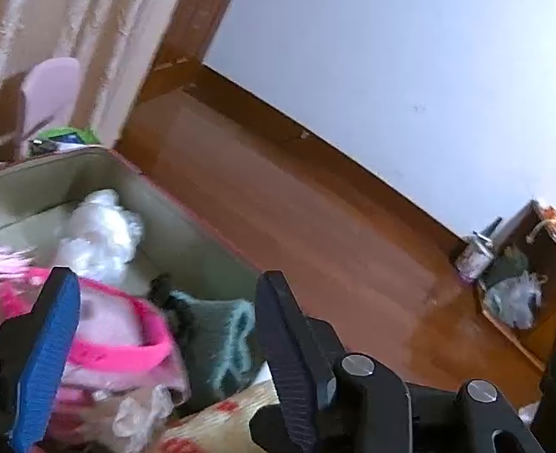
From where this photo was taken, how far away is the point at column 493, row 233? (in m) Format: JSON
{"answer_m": 2.56}
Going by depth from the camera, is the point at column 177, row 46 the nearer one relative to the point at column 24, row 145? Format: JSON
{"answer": false}
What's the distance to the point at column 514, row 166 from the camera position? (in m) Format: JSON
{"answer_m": 2.36}
